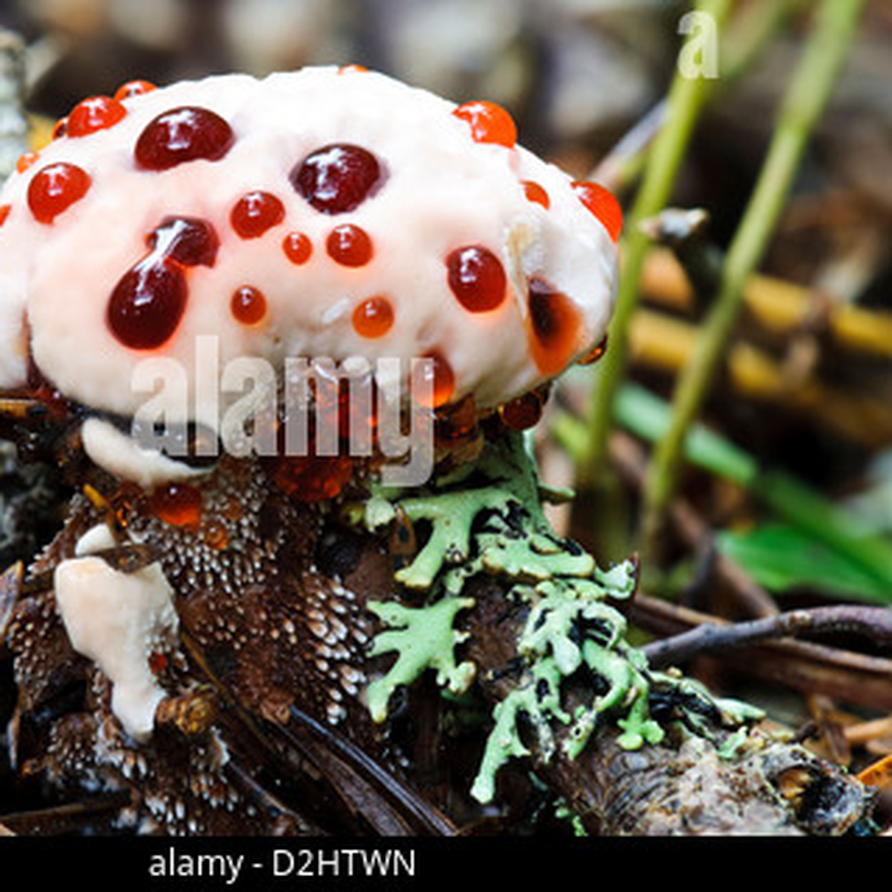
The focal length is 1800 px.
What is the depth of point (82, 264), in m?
0.12
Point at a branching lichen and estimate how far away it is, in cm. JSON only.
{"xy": [549, 627], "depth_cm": 12.6}
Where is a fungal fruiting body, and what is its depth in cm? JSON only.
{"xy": [272, 320], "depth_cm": 12.4}
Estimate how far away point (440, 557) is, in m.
0.13
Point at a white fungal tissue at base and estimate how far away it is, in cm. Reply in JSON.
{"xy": [118, 630], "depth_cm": 12.8}
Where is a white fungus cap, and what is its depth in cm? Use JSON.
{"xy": [222, 253], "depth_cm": 12.4}
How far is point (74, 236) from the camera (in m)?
0.13
